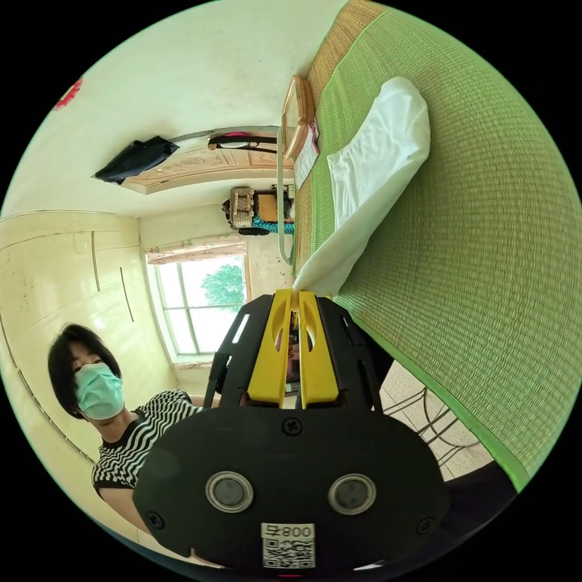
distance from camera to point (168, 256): 8.2 feet
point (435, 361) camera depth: 0.5 feet
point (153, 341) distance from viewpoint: 8.8 feet
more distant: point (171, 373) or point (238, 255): point (171, 373)
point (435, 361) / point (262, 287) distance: 9.5 feet
